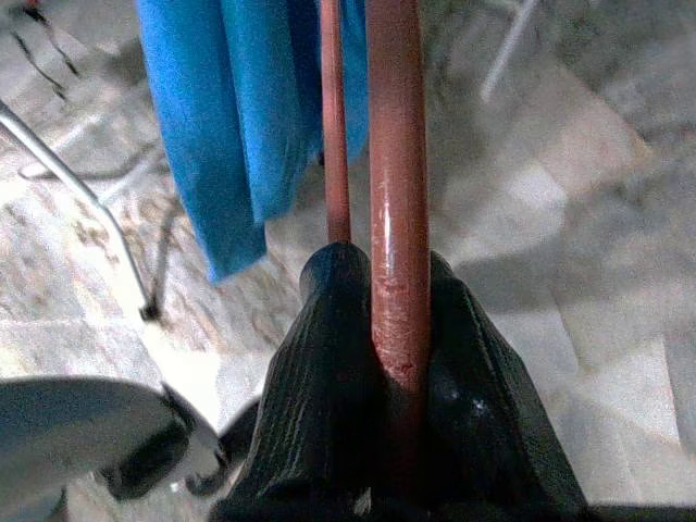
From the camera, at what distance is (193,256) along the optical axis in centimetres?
91.8

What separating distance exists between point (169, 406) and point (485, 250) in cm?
60.1

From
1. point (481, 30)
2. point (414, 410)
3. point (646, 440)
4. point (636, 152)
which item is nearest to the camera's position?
point (414, 410)

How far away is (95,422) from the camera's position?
354 millimetres

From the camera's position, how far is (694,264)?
0.752 m

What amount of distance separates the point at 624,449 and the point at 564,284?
26.9 centimetres

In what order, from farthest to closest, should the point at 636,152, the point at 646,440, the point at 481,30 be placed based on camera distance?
1. the point at 481,30
2. the point at 636,152
3. the point at 646,440

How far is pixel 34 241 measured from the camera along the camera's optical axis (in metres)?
1.003

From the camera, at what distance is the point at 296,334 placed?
6.4cm

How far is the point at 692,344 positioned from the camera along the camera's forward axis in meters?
0.704

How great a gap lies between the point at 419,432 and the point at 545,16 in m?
1.241

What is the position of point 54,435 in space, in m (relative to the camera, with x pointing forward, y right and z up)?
(0.319, -0.213, -0.132)

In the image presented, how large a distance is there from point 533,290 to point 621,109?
45.4 cm

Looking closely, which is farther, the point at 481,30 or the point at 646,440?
the point at 481,30

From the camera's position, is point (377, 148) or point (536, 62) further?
point (536, 62)

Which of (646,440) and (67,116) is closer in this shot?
(646,440)

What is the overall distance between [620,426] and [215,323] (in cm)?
71.0

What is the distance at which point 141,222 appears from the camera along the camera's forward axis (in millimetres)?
975

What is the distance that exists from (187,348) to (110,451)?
48.6 cm

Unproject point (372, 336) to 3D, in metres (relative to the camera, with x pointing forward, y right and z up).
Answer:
(0.063, 0.004, -0.012)

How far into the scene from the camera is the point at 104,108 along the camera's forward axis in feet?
3.769

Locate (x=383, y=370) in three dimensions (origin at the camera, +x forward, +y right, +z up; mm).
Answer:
(62, 5, -16)

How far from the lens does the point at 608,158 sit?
862 millimetres
